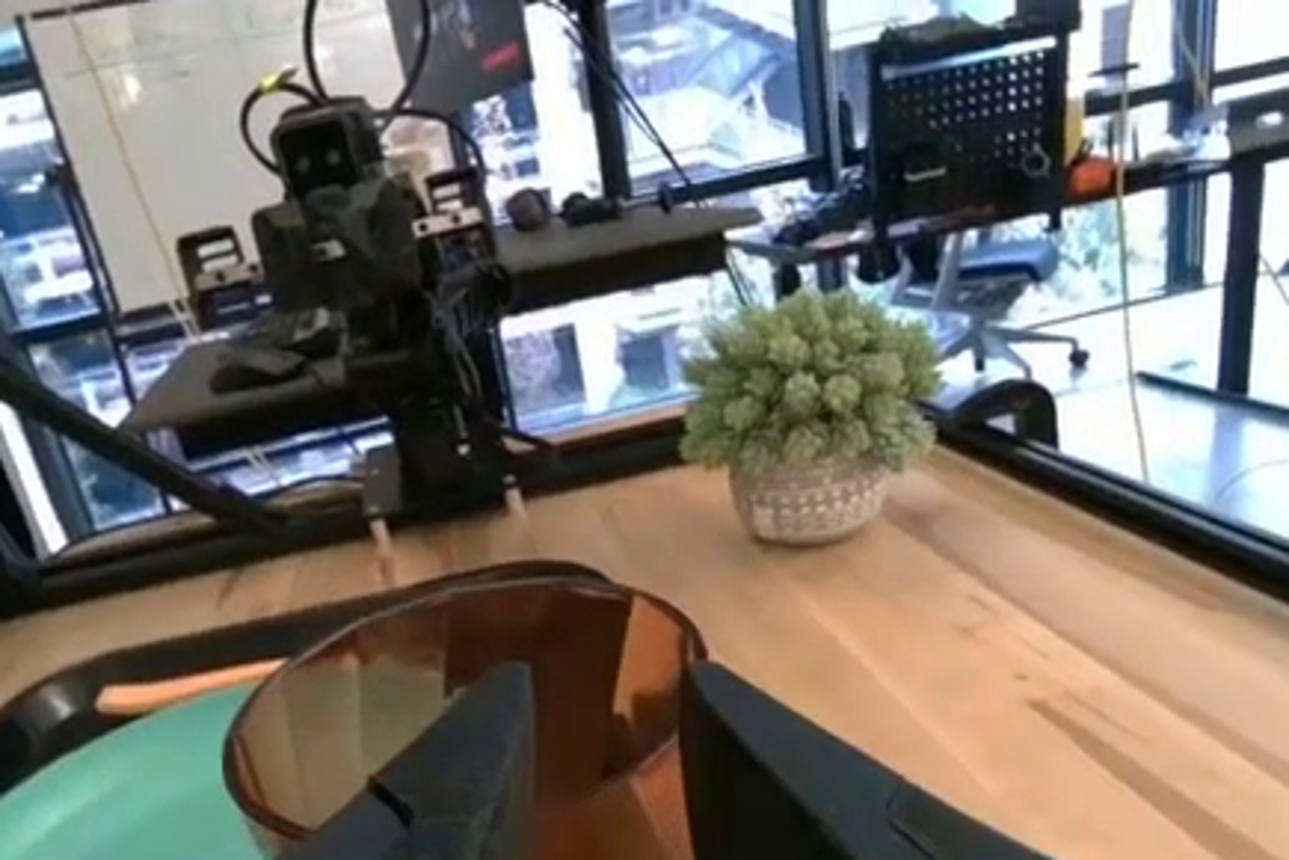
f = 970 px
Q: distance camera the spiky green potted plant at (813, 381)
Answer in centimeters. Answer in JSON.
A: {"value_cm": 54.0}
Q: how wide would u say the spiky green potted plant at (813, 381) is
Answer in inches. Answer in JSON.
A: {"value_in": 5.2}
